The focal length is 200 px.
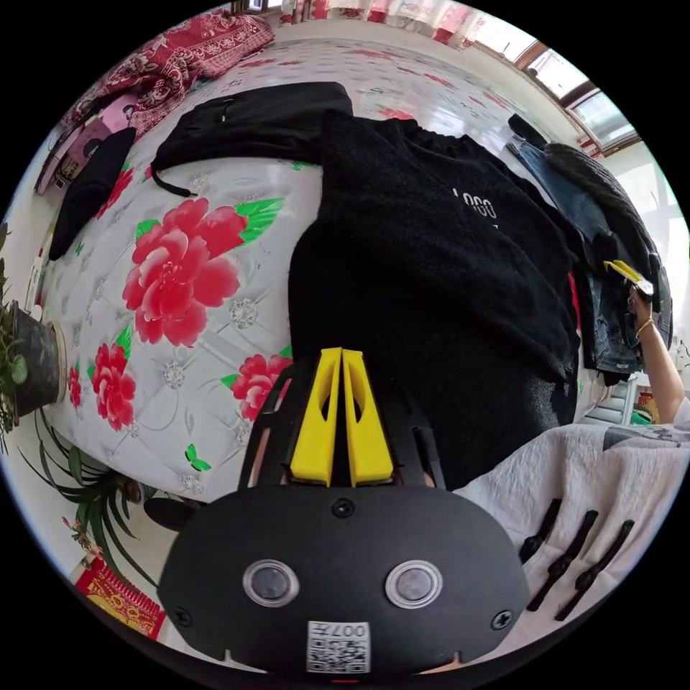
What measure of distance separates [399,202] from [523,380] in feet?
0.917

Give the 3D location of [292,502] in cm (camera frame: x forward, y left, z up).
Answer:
(4.6, 1.6, -4.3)

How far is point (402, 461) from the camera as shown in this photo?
0.206 feet

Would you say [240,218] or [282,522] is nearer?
[282,522]

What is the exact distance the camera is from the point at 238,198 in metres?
0.185

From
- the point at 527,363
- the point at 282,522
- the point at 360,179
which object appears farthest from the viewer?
the point at 527,363

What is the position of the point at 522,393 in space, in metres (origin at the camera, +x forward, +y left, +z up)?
(0.213, -0.242, -0.060)

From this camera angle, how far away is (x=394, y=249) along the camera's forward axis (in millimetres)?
183

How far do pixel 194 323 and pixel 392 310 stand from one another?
213 mm

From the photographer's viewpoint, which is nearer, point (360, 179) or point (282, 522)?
point (282, 522)

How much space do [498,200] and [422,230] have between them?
21.8cm

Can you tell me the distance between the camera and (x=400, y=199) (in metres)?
0.184

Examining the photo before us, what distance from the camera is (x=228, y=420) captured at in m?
0.183

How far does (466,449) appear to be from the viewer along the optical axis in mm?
200

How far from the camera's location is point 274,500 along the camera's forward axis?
0.150 feet

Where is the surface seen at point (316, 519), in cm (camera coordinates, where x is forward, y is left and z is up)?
(4.2, 0.9, -4.5)

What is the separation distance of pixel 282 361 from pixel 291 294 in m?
0.066

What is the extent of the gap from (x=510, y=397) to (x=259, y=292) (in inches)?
13.00

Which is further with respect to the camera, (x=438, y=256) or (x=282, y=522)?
(x=438, y=256)

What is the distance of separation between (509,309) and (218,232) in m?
0.374

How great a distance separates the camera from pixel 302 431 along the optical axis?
0.238ft

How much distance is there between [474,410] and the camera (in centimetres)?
20.3

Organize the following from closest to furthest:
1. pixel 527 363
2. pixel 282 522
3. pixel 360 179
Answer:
pixel 282 522, pixel 360 179, pixel 527 363
